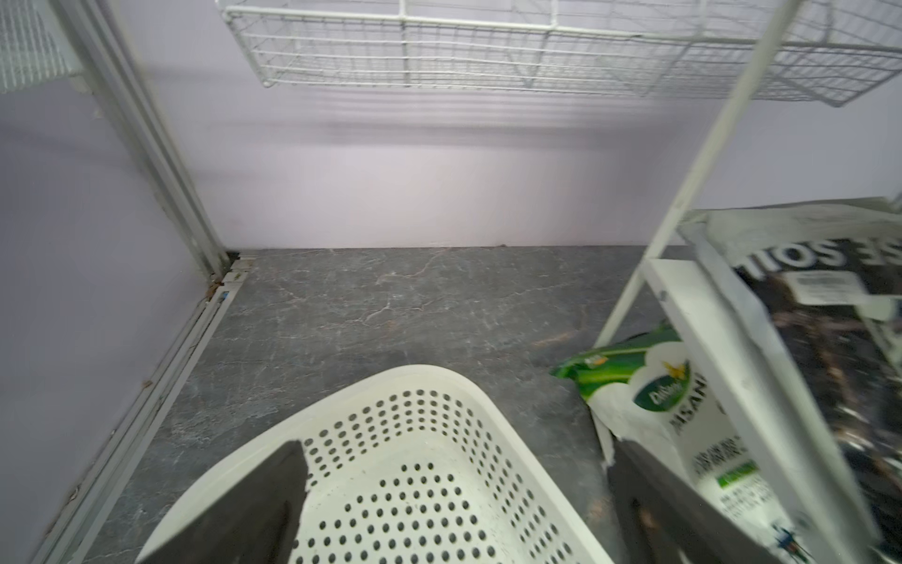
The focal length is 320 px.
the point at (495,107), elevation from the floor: 198 mm
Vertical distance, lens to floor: 327 mm
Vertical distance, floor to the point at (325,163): 126 mm
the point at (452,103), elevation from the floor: 200 mm
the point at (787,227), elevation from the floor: 219 mm
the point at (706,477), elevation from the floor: 43 mm
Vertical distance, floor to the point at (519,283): 0 mm
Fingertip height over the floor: 226 mm
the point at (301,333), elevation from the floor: 0 mm
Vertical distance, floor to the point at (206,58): 241 mm
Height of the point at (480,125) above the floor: 177 mm
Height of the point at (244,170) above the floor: 115 mm
